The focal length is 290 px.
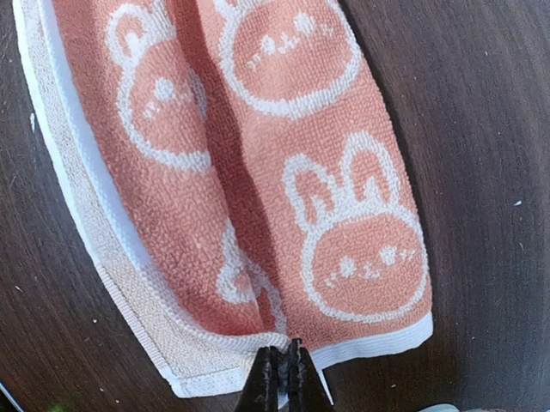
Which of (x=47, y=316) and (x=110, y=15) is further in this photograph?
(x=47, y=316)

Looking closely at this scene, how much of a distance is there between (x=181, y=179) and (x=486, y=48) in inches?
5.50

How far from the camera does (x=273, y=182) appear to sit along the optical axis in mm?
102

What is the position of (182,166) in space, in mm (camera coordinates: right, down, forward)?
(-32, -13, 94)

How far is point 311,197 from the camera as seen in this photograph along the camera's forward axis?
4.02 inches

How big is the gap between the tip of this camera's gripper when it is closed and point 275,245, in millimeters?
42

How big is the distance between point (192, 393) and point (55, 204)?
0.113 metres

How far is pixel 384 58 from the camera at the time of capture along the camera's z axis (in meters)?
0.097

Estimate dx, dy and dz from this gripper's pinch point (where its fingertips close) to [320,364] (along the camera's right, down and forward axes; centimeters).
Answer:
(1.7, 1.8, 2.5)

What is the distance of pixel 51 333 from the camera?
120mm

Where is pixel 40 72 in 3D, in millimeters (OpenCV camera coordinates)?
(-102, -56, 86)

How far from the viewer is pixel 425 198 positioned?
0.351 feet

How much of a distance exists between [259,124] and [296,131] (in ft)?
0.042

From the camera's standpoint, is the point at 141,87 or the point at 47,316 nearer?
the point at 141,87

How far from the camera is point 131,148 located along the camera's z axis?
9.3cm

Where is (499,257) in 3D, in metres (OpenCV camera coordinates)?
(0.108, 0.026, 0.113)

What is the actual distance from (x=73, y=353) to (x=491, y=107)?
247mm

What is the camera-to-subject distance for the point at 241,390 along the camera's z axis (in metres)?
0.124

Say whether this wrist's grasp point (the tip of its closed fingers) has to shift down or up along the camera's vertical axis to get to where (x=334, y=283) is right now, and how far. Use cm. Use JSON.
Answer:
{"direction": "up", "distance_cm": 2.4}

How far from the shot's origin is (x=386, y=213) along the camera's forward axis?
0.101 metres

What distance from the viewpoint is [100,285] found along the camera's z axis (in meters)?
0.113

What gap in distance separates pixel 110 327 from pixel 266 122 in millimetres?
120

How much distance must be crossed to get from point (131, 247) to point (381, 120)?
10.1 centimetres

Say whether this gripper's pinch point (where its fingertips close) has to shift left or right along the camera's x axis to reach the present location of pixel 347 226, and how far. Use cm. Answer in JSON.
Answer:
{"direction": "right", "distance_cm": 2.3}

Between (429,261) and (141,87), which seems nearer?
(141,87)
